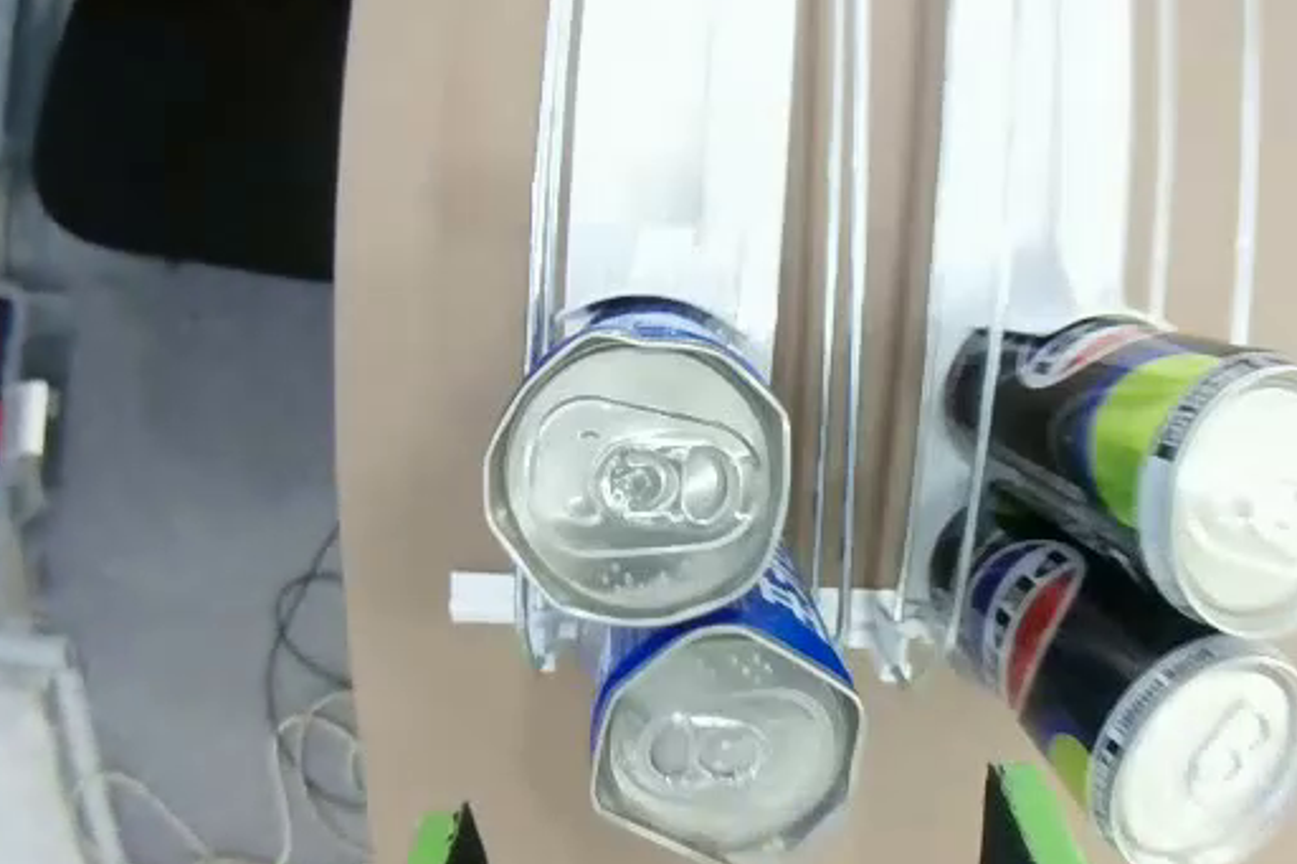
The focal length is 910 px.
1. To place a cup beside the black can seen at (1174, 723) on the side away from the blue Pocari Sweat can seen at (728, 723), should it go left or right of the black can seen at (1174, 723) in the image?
right
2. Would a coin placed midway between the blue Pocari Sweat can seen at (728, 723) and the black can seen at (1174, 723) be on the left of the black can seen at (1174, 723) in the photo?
yes
